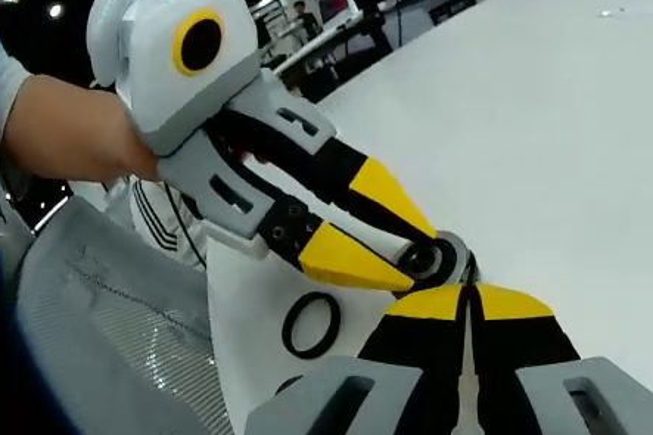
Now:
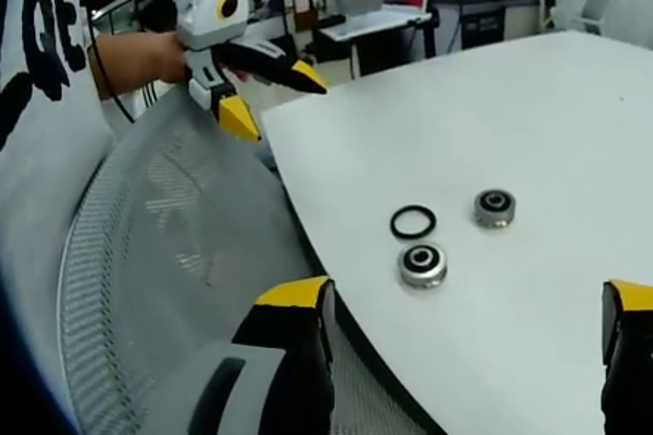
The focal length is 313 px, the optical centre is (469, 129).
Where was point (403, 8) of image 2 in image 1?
[336, 18]
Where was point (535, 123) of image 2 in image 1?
[508, 80]
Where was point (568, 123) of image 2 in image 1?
[556, 62]
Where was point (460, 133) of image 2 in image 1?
[399, 135]
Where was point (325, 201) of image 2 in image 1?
[232, 291]
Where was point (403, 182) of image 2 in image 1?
hidden
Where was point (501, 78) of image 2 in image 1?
[461, 46]
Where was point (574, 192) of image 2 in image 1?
[594, 172]
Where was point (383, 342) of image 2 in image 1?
out of view
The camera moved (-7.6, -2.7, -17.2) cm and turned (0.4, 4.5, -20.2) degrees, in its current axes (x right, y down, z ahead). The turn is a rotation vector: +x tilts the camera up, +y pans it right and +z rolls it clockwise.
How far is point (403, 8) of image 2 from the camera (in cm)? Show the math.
Same point in image 1: (336, 18)
Lens distortion: too large to triangulate
Depth ≈ 85.2 cm
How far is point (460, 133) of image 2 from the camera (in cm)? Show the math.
Same point in image 1: (399, 135)
Lens distortion: small
Without the rotation = (399, 135) rotated by (-0.4, -4.5, 20.2) degrees = (375, 108)
Shift in x = 375 - 460 = -85 px
Pixels from centre = 375 - 469 = -94 px
Depth = (focal length * move right - pixels from centre * move ahead) / shift = (313 * (-7.6) - (-94) * (-17.2)) / (-85) = (-2378.8 - 1616.8) / (-85) = -3995.6 / (-85) = 47.0 cm
